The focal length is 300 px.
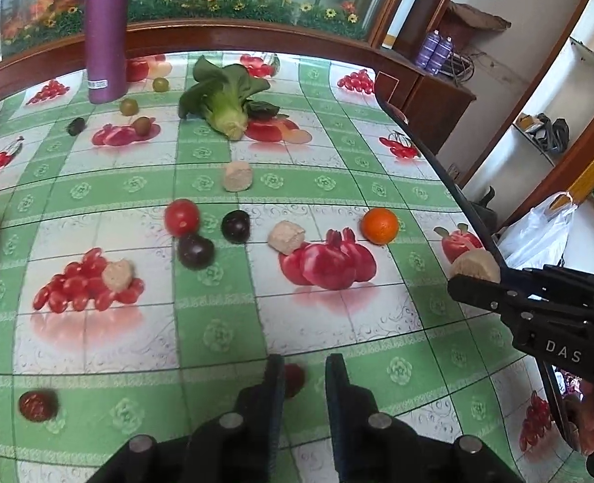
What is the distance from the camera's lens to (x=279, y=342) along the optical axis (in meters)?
0.194

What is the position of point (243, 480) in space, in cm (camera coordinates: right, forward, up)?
(-1.3, 5.4, -5.6)

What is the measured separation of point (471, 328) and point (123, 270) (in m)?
0.302

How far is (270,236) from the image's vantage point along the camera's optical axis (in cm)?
23.1

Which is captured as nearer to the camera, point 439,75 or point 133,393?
point 133,393

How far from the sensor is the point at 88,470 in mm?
104

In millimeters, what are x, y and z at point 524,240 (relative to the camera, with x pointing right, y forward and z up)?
(744, 779, 33)

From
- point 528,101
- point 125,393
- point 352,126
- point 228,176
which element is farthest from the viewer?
point 528,101

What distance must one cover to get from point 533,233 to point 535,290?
845 mm

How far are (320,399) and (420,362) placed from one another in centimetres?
9.0

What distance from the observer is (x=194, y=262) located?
0.202 m

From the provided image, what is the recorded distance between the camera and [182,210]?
208 millimetres

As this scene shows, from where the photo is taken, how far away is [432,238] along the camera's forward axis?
1.011ft

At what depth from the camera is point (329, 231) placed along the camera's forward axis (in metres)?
0.272

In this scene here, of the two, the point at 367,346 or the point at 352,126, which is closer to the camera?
the point at 367,346

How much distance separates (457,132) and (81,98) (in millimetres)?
1658

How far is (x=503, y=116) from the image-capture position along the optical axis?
112.6 centimetres
